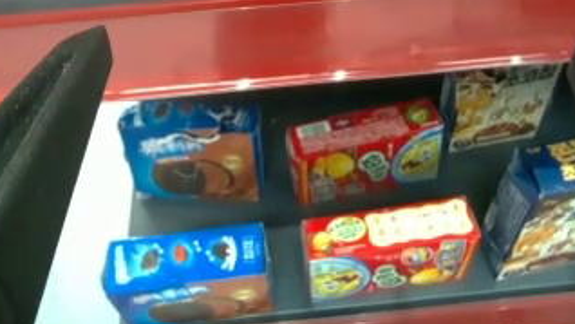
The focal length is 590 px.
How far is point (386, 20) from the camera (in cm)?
23.5
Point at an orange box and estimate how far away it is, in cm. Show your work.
Position in the image: (378, 250)
Edge pixels: (308, 261), (478, 235)
Size in pixels = √((478 - 308)² + (261 - 235)²) = 172 px
True size ≈ 13.7 cm
Distance from the camera = focal length · true size / size in pixels = 590 · 13.7 / 172 = 47.0 cm
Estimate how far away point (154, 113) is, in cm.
53.9
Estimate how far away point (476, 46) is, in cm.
24.5
